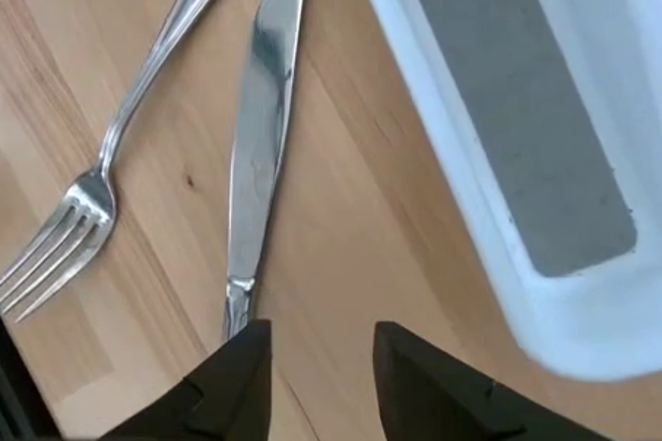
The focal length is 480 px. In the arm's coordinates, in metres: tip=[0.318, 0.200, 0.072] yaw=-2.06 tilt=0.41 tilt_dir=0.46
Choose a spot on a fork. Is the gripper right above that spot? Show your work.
Fork: pixel (75, 231)
Spot straight below the gripper: (377, 285)
Error right in the image ≈ -0.131 m
Error up in the image ≈ 0.019 m
Image right, in the arm's axes = (cos(yaw), sin(yaw)) = (cos(-2.06), sin(-2.06)) = (-0.470, -0.883)
Image up, in the arm's axes = (-sin(yaw), cos(yaw)) = (0.883, -0.470)
Move = error right × image right + error up × image up = -0.131 × (-0.470, -0.883) + 0.019 × (0.883, -0.470) = (0.078, 0.107) m
Goal = tip + move = (0.318, 0.200) + (0.078, 0.107) = (0.396, 0.307) m
Distance to move = √(0.078² + 0.107²) = 0.132 m
Lined up (within 0.02 m)? 0.132 ≥ 0.02, so no
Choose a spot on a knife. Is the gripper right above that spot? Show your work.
Knife: pixel (266, 82)
Spot straight below the gripper: (377, 285)
Error right in the image ≈ -0.043 m
Error up in the image ≈ 0.076 m
Image right, in the arm's axes = (cos(yaw), sin(yaw)) = (cos(-2.06), sin(-2.06)) = (-0.470, -0.883)
Image up, in the arm's axes = (-sin(yaw), cos(yaw)) = (0.883, -0.470)
Move = error right × image right + error up × image up = -0.043 × (-0.470, -0.883) + 0.076 × (0.883, -0.470) = (0.087, 0.002) m
Goal = tip + move = (0.318, 0.200) + (0.087, 0.002) = (0.405, 0.202) m
Distance to move = √(0.087² + 0.002²) = 0.087 m
Lined up (within 0.02 m)? 0.087 ≥ 0.02, so no
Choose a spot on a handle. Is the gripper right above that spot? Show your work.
Handle: pixel (170, 38)
Spot straight below the gripper: (377, 285)
Error right in the image ≈ -0.081 m
Error up in the image ≈ 0.095 m
Image right, in the arm's axes = (cos(yaw), sin(yaw)) = (cos(-2.06), sin(-2.06)) = (-0.470, -0.883)
Image up, in the arm's axes = (-sin(yaw), cos(yaw)) = (0.883, -0.470)
Move = error right × image right + error up × image up = -0.081 × (-0.470, -0.883) + 0.095 × (0.883, -0.470) = (0.122, 0.027) m
Goal = tip + move = (0.318, 0.200) + (0.122, 0.027) = (0.440, 0.227) m
Distance to move = √(0.122² + 0.027²) = 0.125 m
Lined up (within 0.02 m)? 0.125 ≥ 0.02, so no
